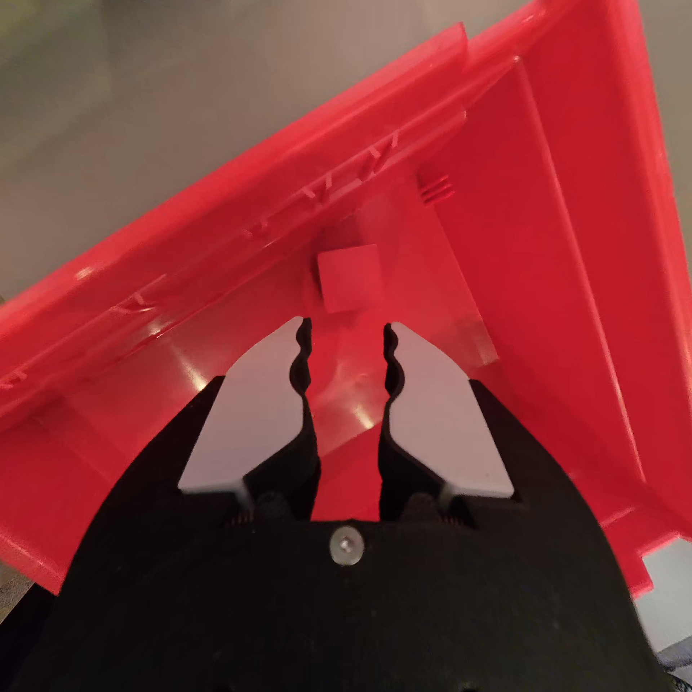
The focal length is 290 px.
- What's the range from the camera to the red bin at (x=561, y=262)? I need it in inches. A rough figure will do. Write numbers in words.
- Four inches
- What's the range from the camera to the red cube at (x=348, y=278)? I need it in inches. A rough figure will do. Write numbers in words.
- Six inches
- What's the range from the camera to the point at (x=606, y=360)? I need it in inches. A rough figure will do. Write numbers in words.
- Five inches
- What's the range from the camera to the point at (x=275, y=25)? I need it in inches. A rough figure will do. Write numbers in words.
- Five inches
